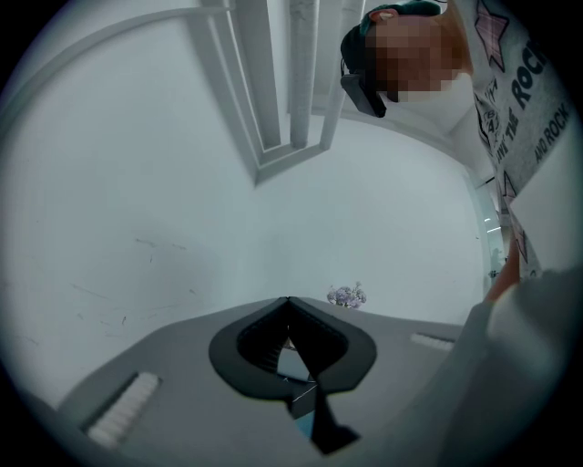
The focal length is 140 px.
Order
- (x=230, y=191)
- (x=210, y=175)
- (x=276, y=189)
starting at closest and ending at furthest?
1. (x=210, y=175)
2. (x=230, y=191)
3. (x=276, y=189)

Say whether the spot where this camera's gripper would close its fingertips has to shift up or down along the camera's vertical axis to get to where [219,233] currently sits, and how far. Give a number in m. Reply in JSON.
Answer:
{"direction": "up", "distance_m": 0.046}

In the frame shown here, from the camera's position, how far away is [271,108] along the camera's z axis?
735 millimetres

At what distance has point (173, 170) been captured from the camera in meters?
0.279

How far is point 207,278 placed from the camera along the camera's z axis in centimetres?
47.4

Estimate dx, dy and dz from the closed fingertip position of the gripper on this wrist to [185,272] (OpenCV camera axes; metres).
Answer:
(-0.335, 0.071, 0.249)

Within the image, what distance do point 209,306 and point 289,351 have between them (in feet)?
1.222

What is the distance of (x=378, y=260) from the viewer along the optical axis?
0.750m

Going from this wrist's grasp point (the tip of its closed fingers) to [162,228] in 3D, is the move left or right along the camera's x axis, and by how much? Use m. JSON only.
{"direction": "left", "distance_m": 0.330}

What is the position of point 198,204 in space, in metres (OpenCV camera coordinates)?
(-0.308, -0.092, 0.404)

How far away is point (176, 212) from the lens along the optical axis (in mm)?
314

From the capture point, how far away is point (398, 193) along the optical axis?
34.24 inches

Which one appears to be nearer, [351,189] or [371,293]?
[371,293]

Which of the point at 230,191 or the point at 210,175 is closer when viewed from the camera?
the point at 210,175

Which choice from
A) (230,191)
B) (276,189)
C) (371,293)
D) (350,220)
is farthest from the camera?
(276,189)

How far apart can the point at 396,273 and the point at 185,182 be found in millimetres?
1120

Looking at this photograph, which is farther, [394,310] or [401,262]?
[401,262]

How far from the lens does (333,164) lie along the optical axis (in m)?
0.962

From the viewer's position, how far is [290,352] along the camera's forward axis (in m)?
0.443

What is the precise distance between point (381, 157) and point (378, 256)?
86.2 centimetres

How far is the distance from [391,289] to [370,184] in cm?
73.0

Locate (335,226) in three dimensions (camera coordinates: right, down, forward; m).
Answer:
(0.280, -0.035, 0.826)

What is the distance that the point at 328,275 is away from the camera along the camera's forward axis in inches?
29.58

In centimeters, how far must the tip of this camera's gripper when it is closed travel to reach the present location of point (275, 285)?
69.5

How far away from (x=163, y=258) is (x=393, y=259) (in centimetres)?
108.6

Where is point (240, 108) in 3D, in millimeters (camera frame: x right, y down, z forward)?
(-255, -624, 533)

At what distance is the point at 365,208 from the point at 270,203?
0.642 meters
